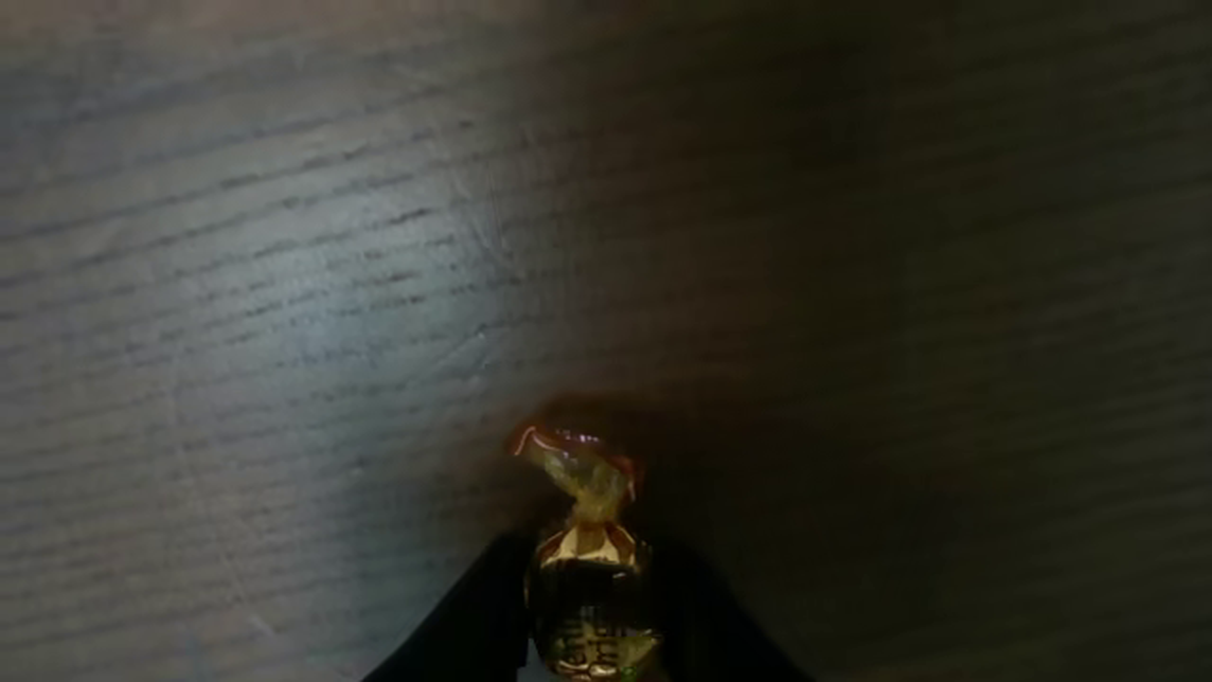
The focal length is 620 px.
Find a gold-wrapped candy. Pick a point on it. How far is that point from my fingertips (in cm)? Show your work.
Where the fingertips would meet: pixel (604, 537), depth ~ 9.9 cm
Gold-wrapped candy: pixel (588, 578), depth ~ 8.6 cm
Forward = object depth - fingertip depth = 8.6 - 9.9 = -1.3 cm
Right of the fingertips ~ -0.2 cm
Down from the fingertips ~ 0.2 cm
Total distance = sqrt(forward**2 + right**2 + down**2) = sqrt((-1.3)**2 + (-0.2)**2 + 0.2**2) = 1.3 cm
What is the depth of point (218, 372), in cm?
9.2
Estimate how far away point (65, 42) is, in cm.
8.2
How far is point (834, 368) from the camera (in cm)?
9.8
